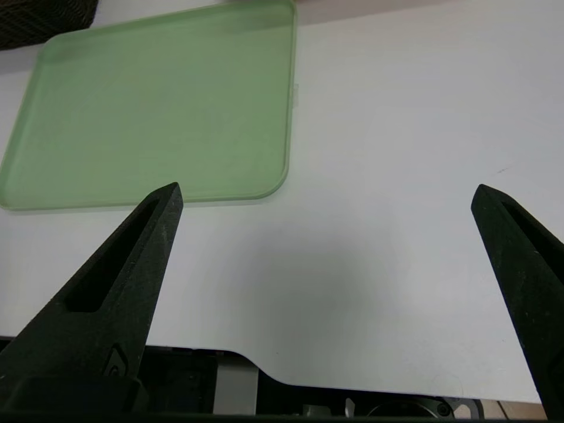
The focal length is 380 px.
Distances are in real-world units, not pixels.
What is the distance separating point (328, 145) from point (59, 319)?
0.342 metres

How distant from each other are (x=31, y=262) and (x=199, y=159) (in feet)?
0.746

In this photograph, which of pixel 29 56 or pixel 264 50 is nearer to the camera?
pixel 264 50

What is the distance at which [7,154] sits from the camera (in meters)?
0.499

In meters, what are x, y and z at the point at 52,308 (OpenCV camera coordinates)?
(-0.044, 0.019, 0.073)

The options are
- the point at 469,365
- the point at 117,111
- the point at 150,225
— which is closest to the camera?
the point at 150,225

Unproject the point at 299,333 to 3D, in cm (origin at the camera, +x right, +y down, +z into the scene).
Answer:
(1.6, 10.7, 33.3)

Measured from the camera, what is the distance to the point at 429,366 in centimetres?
29.7

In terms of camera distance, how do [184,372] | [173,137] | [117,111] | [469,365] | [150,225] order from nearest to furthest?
[150,225]
[469,365]
[184,372]
[173,137]
[117,111]

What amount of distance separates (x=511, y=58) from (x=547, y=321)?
0.379 meters

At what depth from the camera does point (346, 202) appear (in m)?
0.363

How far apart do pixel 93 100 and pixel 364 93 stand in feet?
1.138

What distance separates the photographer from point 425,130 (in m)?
0.366

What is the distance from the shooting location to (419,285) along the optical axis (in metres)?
0.320

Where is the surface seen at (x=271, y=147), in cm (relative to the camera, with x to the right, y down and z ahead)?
(-1.1, -6.8, 40.4)

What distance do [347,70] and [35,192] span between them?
0.400 meters

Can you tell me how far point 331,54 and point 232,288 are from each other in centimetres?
27.7

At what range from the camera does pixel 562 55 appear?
0.355 m

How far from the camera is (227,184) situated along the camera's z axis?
0.403 m

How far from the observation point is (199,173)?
418 mm

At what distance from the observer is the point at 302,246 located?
36.0 cm

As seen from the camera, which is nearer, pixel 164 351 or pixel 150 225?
pixel 150 225
